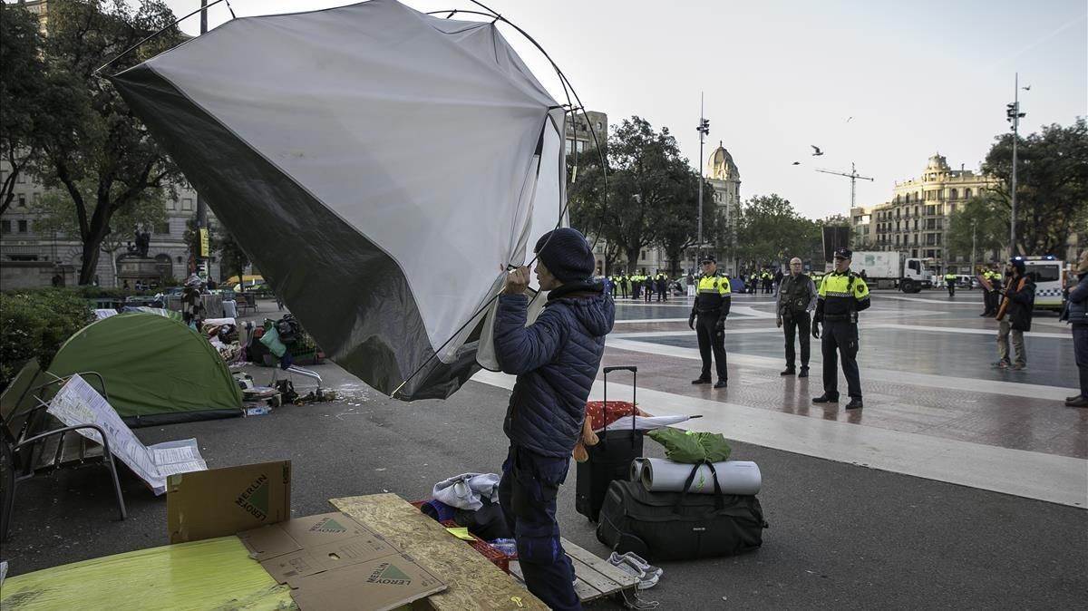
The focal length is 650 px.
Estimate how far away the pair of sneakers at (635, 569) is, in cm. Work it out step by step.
Endpoints: (609, 556), (658, 583)
Actual span ~ 32.4 cm
Apparent span = sqrt((658 - 609)**2 + (583 - 556)**2) = 56 px
Depth = focal length * actual span / apparent span = 650 * 32.4 / 56 = 376.1 cm
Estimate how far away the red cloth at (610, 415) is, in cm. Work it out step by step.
Endpoints: (591, 427), (640, 409)
Actual span ~ 37.3 cm
Apparent span = sqrt((640 - 591)**2 + (427 - 409)**2) = 52 px
Depth = focal length * actual span / apparent span = 650 * 37.3 / 52 = 466.2 cm
